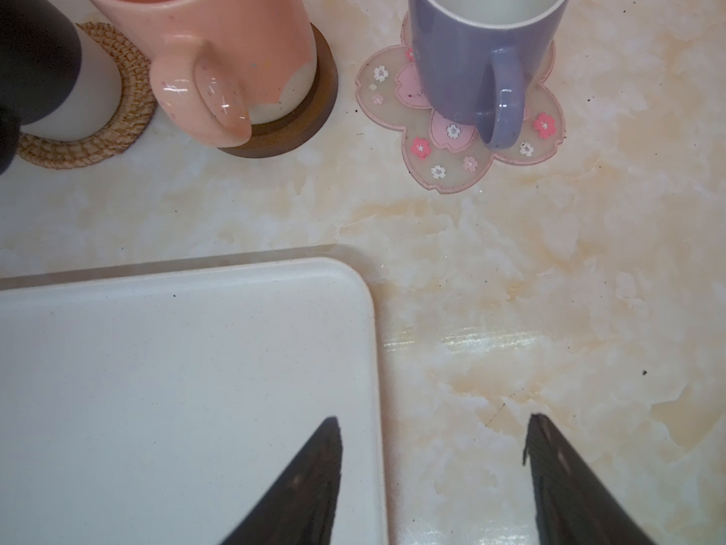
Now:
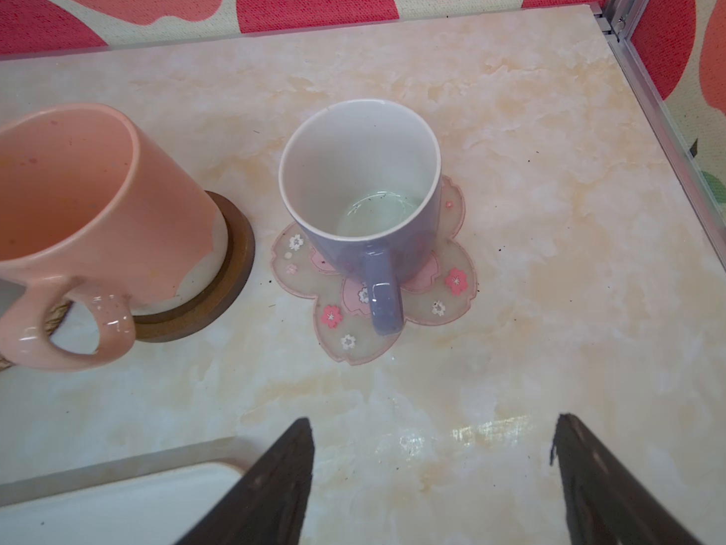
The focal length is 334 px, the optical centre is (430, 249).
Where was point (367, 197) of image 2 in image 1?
hidden
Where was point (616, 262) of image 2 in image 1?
[705, 122]
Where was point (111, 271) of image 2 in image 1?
[237, 45]
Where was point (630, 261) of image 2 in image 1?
[720, 122]
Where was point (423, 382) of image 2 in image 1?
[509, 214]
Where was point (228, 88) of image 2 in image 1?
out of view
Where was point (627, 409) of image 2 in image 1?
[700, 251]
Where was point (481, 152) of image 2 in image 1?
out of view
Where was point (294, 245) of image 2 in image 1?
[379, 76]
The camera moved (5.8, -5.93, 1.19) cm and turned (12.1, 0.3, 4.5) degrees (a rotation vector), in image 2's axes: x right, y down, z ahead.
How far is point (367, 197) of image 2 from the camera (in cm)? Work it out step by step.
Same point in image 1: hidden, so can't triangulate
Estimated depth ≈ 26.0 cm
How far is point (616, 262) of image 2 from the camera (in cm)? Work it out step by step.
Same point in image 1: (705, 122)
Lens distortion: small, but non-square pixels can throw off triangulation
Estimated depth ≈ 25.2 cm
